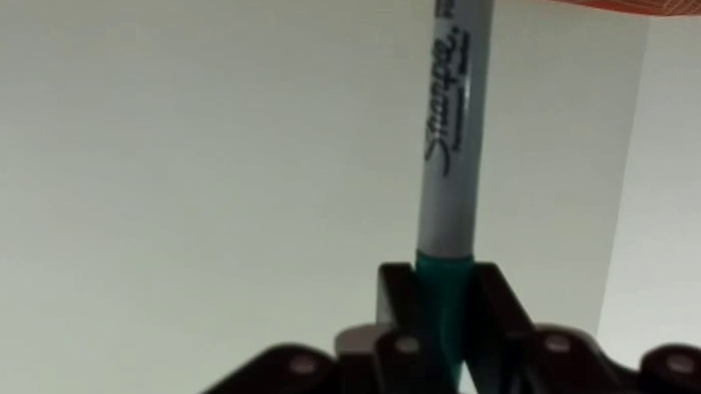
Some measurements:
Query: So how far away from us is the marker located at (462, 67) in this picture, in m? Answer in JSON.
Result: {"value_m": 0.146}
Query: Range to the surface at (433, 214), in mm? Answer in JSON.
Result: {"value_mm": 155}
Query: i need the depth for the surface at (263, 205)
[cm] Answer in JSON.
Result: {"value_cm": 107.1}
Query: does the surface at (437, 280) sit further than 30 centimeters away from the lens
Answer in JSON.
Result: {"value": false}
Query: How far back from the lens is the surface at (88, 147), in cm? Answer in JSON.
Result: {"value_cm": 94.6}
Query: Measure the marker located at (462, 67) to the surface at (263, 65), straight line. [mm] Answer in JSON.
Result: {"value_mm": 909}
